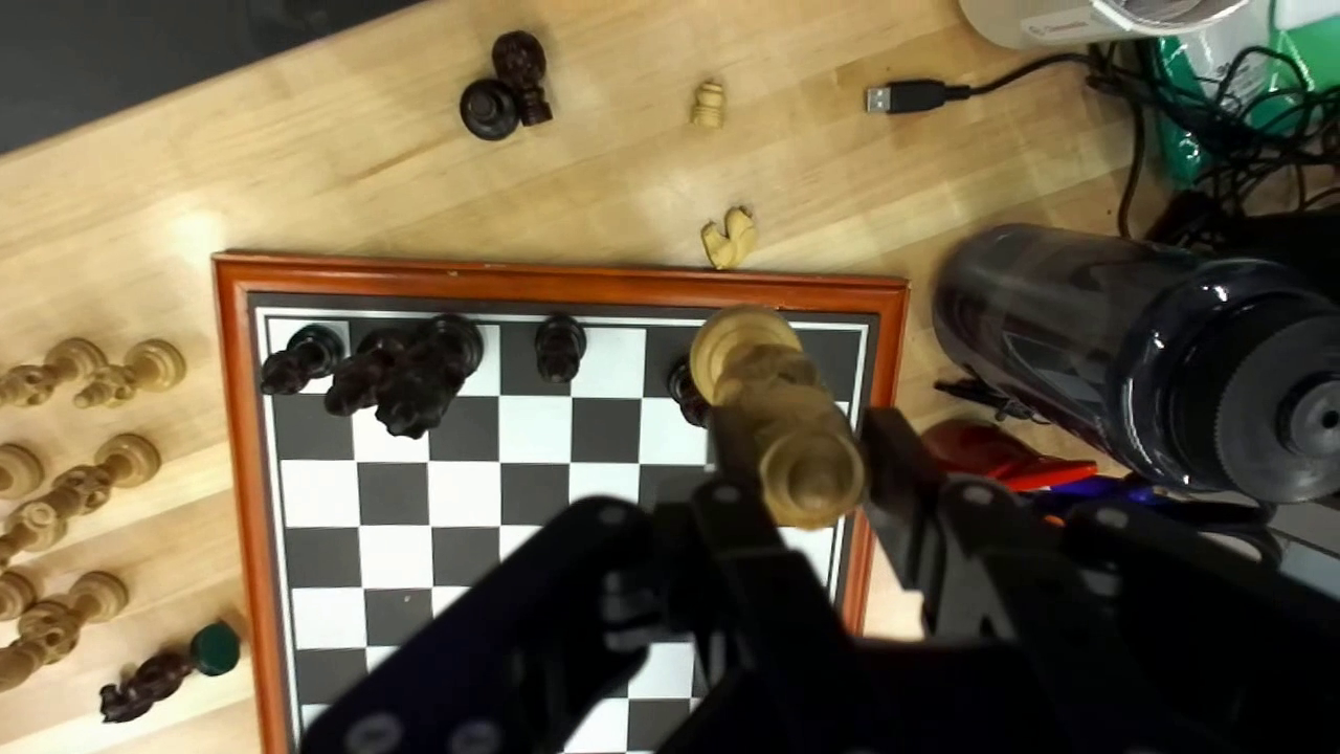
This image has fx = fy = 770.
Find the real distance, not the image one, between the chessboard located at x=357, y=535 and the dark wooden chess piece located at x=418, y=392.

166 millimetres.

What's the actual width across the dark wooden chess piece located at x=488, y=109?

28 millimetres.

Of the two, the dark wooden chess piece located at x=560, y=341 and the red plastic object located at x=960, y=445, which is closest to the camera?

The dark wooden chess piece.

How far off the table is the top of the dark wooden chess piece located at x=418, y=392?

143 millimetres.

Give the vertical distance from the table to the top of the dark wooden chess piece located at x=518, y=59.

19 millimetres.

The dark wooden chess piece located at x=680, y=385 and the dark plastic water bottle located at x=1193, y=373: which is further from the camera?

The dark wooden chess piece.

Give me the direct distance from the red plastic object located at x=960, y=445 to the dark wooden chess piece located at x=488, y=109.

316 millimetres.

